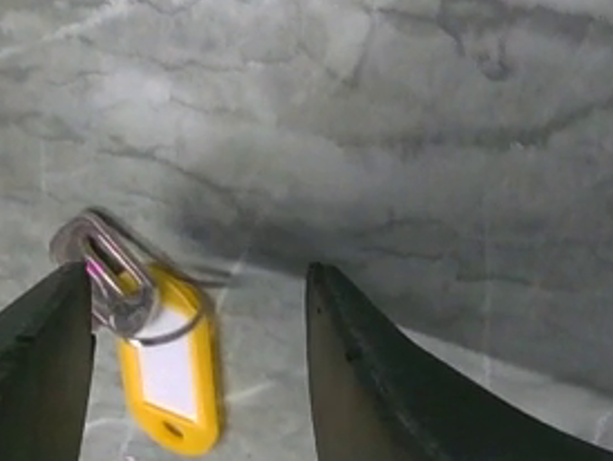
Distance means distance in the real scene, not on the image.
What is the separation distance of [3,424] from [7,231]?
0.096 metres

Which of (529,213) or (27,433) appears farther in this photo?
(529,213)

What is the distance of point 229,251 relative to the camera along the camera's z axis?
0.521ft

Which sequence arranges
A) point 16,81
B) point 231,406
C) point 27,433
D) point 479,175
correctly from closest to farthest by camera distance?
point 27,433
point 479,175
point 16,81
point 231,406

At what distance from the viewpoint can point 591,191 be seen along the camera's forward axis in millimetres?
127

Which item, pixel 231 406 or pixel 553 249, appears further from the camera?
pixel 231 406

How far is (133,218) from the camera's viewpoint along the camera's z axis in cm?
16.3

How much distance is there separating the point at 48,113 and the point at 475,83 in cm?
7.7

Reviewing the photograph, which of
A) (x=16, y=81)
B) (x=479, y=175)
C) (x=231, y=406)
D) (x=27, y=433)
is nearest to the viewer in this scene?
(x=27, y=433)

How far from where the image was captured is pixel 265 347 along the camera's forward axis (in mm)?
169

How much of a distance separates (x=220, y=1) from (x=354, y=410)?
67mm

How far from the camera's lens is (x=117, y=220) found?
0.165 metres

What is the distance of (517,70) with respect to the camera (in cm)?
12.1

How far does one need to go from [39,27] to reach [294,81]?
1.84 inches

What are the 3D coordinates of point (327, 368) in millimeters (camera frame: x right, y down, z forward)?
(2, 18, 115)

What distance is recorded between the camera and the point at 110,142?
0.506ft

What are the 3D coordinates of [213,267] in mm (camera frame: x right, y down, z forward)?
(-17, 7, 162)

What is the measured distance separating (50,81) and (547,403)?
0.332 feet

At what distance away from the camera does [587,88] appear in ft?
0.390

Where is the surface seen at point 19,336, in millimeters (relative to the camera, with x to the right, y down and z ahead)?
(-35, 13, 104)

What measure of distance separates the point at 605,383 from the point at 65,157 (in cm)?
10.0

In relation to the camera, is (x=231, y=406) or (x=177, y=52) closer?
(x=177, y=52)

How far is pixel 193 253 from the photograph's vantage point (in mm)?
162
